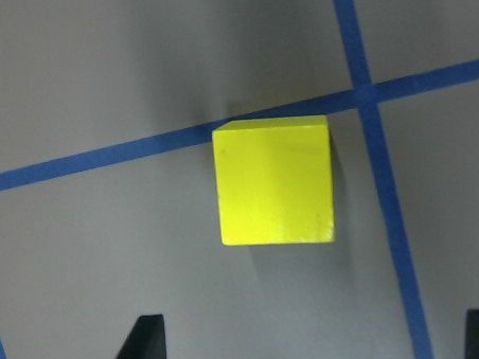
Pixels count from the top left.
Along the approach direction, how far must the gripper still advance to reach the block? 5.4 centimetres.
Where do I need to move, side to side and up and down, to be pointing at the block? Left: 1.3 centimetres, then up: 4.6 centimetres.
